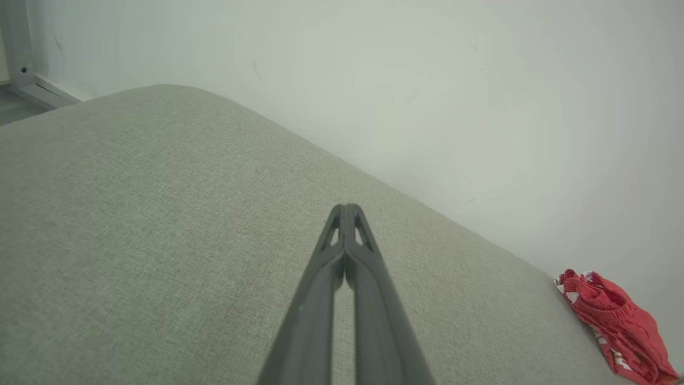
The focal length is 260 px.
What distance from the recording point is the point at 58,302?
0.135 m

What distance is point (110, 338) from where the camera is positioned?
135 millimetres

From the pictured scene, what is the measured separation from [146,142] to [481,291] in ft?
1.347

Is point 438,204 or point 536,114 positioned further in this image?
point 438,204

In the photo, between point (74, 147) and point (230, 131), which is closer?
point (74, 147)

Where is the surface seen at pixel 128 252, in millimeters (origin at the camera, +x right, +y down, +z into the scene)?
(-141, 44, 170)

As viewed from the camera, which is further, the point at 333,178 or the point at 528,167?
the point at 528,167

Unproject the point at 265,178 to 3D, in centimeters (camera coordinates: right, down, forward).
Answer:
(-8.1, -0.8, 28.6)

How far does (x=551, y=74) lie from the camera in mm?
460

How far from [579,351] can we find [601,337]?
85 millimetres

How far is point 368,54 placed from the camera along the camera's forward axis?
48.4 centimetres

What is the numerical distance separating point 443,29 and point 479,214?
16.54 inches

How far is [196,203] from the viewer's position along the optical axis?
222 millimetres

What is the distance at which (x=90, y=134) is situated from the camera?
233 mm

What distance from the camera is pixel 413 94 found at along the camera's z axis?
0.511 m

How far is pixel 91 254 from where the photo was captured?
0.521 feet

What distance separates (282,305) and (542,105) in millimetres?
578

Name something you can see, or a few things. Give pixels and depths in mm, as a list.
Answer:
- garment (614, 326): 357 mm
